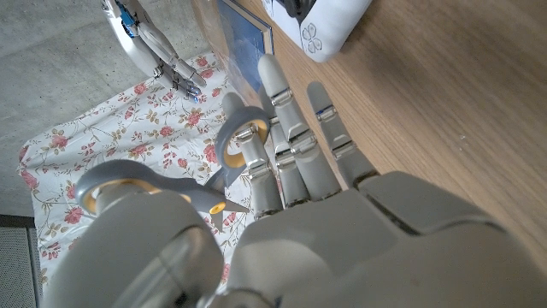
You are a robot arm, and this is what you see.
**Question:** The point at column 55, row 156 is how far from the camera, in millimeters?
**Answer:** 791 millimeters

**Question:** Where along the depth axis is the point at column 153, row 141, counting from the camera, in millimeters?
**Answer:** 805 millimeters

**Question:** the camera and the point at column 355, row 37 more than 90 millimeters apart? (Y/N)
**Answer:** Y

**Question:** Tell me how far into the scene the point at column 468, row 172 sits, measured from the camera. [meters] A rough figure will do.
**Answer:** 0.16 meters

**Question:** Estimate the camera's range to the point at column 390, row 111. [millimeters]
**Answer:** 200 millimeters

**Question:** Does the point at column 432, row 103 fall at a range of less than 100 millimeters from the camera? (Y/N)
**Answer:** N

